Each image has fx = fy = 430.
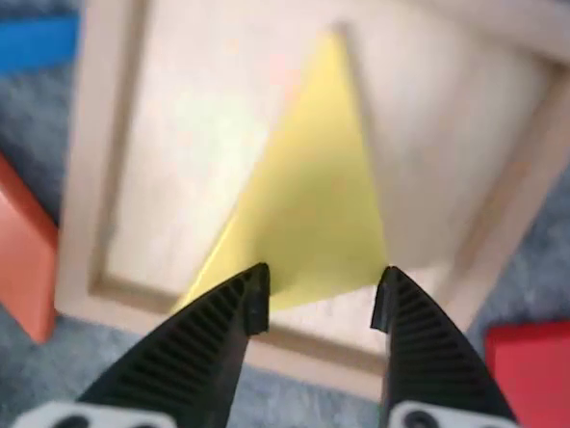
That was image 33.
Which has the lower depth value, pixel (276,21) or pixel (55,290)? pixel (276,21)
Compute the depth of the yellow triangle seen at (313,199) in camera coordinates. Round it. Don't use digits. five inches
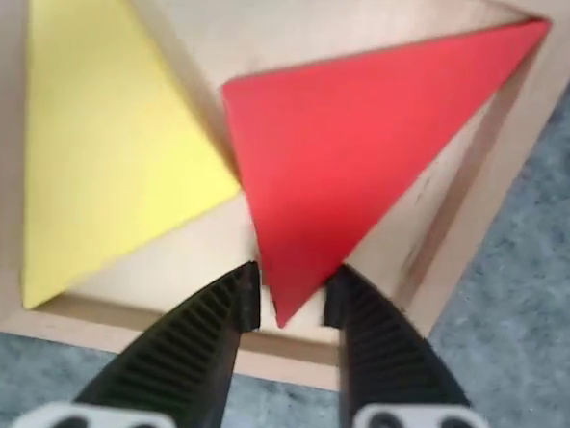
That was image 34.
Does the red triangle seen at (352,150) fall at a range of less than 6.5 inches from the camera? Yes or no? yes
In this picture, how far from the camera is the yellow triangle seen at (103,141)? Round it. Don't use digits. four inches
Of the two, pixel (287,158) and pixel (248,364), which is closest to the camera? pixel (287,158)
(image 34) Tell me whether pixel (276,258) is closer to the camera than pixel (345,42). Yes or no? no
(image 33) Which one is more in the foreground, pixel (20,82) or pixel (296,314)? pixel (20,82)
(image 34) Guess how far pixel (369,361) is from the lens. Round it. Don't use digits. four inches
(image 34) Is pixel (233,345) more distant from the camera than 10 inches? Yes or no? no
